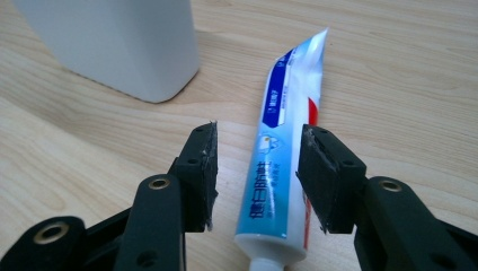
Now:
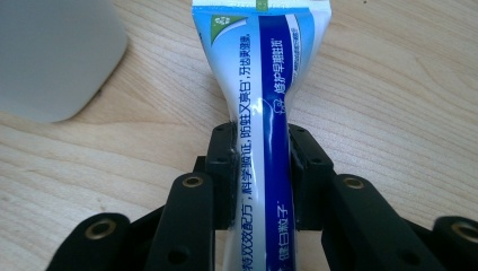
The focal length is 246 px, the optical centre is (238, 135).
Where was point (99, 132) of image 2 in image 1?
[183, 107]
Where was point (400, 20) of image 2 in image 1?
[353, 50]
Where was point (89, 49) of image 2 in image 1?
[186, 59]
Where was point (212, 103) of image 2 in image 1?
[249, 91]
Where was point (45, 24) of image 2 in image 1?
[178, 39]
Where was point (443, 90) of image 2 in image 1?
[387, 79]
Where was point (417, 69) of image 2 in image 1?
[369, 70]
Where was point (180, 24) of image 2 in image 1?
[227, 58]
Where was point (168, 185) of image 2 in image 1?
[227, 130]
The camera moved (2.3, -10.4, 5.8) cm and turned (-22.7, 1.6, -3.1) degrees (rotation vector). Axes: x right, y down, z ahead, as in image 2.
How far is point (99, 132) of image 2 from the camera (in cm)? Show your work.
Match in image 1: (183, 107)
Lens distortion: small
Corrected for the turn = (183, 107) rotated by (22.7, -1.6, 3.1) degrees = (172, -7)
Shift in y = -7 − 132 = -139 px
Pixels from centre = -7 − 135 = -142 px
Depth = (focal length × move down − pixels from centre × move ahead) ÷ shift = (246 × (-10.4) − (-142) × 5.8) ÷ (-139) = (-2558.4 − (-823.6)) ÷ (-139) = -1734.8 ÷ (-139) = 12.5 cm
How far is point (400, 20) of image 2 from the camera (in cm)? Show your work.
Match in image 1: (353, 50)
Lens distortion: small
Corrected for the turn = (353, 50) rotated by (22.7, -1.6, 3.1) degrees = (381, -73)
Shift in y = -73 − 20 = -93 px
Pixels from centre = -73 − 135 = -208 px
Depth = (focal length × move down − pixels from centre × move ahead) ÷ shift = (246 × (-10.4) − (-208) × 5.8) ÷ (-93) = (-2558.4 − (-1206.4)) ÷ (-93) = -1352 ÷ (-93) = 14.5 cm
